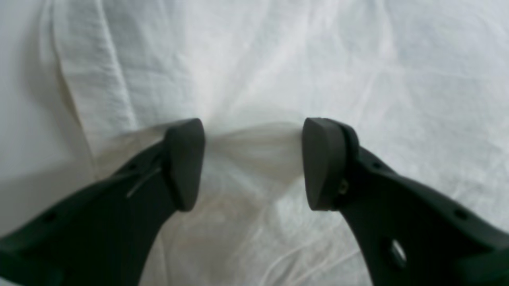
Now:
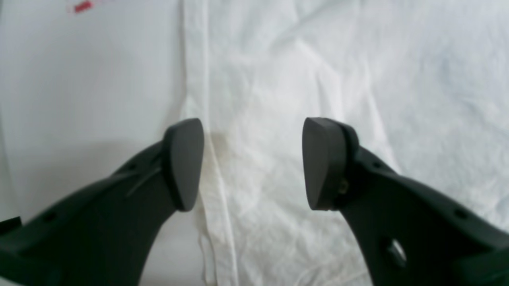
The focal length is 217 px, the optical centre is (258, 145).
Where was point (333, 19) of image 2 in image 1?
out of view
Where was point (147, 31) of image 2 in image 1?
out of view
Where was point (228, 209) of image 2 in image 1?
hidden
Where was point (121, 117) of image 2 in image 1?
out of view
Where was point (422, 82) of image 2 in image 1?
out of view
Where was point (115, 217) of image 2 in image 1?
on the gripper
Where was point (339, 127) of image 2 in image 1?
on the gripper
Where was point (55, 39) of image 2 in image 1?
out of view
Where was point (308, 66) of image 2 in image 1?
out of view
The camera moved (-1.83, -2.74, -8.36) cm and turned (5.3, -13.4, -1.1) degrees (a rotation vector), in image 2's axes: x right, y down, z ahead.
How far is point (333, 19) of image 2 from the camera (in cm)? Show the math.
Same point in image 1: out of view, so can't triangulate
Depth ≈ 17.7 cm
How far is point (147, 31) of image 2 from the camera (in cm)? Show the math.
Same point in image 1: out of view, so can't triangulate
Depth ≈ 21.7 cm
